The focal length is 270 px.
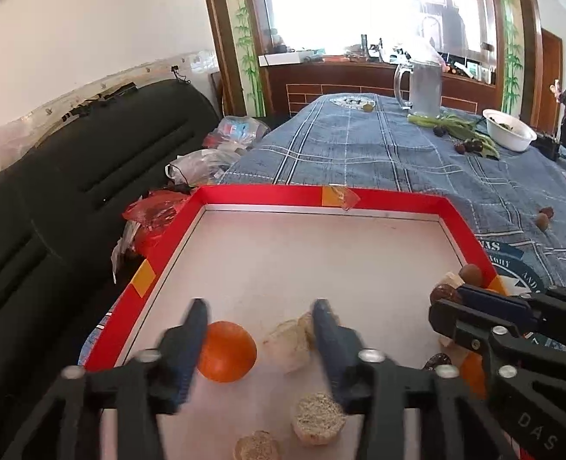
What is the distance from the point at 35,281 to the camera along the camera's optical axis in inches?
19.09

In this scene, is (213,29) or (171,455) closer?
(171,455)

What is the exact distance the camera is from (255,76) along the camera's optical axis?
1.37 m

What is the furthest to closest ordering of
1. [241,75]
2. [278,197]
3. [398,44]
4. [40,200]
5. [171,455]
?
[241,75] → [398,44] → [40,200] → [278,197] → [171,455]

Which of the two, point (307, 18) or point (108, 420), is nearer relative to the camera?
point (108, 420)

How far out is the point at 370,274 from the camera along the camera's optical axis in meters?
0.19

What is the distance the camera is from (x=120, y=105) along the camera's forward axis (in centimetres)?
83.3

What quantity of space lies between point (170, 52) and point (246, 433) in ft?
5.42

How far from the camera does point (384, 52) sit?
3.367ft

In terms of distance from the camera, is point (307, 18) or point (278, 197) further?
point (307, 18)

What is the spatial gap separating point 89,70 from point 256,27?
85.3cm

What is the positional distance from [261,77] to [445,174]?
47.73 inches

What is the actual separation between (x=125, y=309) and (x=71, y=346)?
0.65 meters

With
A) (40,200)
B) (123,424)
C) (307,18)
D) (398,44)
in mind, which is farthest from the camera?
(307,18)

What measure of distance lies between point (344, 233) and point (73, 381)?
0.22 metres

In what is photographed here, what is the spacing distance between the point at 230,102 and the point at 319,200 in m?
1.46

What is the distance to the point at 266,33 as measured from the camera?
3.812ft

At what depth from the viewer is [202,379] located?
13.0cm

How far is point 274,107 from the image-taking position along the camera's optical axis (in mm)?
1347

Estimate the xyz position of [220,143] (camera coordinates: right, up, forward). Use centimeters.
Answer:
(-24.4, 34.8, 100.4)

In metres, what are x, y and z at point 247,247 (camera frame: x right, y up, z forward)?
(-0.029, -0.015, 0.222)

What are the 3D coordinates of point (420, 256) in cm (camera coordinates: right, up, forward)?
(11.9, -2.2, 20.6)

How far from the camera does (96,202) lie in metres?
0.70
